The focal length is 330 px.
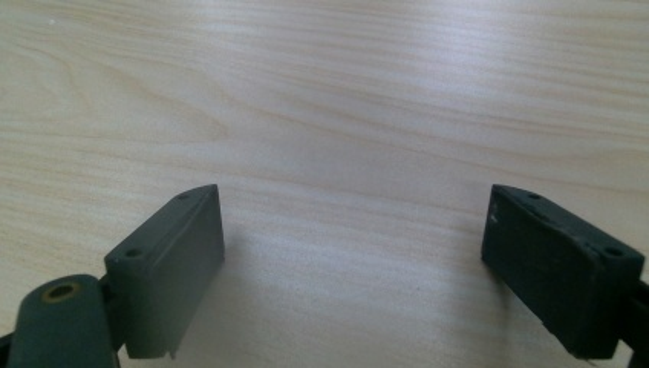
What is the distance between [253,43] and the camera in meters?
0.155

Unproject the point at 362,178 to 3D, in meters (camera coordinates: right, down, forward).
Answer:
(0.014, -0.002, 0.122)

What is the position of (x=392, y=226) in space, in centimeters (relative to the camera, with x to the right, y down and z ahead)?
(2.3, 1.4, 11.4)

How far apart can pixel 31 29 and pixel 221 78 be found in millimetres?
98

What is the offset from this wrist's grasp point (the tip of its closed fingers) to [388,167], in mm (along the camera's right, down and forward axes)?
(15, -12, 12)

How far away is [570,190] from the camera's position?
0.121 metres

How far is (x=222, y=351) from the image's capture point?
95 mm

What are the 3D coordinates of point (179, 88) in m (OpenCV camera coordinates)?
(-0.061, -0.041, 0.141)

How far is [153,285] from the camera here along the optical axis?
61 millimetres

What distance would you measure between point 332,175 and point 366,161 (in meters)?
0.014

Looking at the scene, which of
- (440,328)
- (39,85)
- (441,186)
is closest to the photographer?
(440,328)

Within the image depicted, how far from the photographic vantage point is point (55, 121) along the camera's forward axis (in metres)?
0.132

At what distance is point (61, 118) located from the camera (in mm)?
133

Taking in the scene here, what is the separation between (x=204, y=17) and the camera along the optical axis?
16.3 cm

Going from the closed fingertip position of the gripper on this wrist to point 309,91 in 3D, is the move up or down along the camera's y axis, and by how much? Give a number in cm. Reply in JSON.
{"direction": "up", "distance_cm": 4.6}

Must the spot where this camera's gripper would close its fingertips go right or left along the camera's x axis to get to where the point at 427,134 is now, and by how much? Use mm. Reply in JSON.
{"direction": "right", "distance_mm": 32}

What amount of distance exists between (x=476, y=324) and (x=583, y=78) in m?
0.123

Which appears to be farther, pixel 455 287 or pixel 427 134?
pixel 427 134

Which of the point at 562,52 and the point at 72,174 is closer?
the point at 72,174

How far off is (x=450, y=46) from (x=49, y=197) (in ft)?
0.575

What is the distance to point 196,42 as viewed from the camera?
0.506ft

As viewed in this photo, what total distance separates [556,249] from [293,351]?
72 millimetres

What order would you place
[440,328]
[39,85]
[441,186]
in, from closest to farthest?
[440,328], [441,186], [39,85]

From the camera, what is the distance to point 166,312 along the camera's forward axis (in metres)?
0.065

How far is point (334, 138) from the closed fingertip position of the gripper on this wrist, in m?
0.030

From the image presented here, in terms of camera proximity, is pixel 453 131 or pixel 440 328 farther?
pixel 453 131

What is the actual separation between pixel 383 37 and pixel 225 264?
12.3cm
